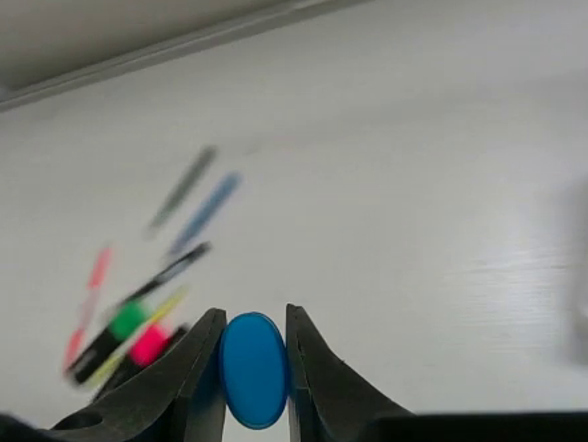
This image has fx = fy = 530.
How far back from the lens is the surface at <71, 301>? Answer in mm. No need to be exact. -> 567 millimeters
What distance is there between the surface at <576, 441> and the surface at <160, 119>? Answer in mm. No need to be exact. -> 618 millimeters
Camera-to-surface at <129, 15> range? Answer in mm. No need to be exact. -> 648 millimeters
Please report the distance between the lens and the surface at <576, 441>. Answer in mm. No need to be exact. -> 32 millimeters
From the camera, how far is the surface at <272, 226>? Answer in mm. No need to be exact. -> 502 millimeters
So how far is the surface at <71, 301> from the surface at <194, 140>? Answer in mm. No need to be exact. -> 224 millimeters
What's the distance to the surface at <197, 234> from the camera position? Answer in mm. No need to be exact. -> 530 millimeters
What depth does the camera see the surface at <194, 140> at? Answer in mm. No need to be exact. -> 578 millimeters
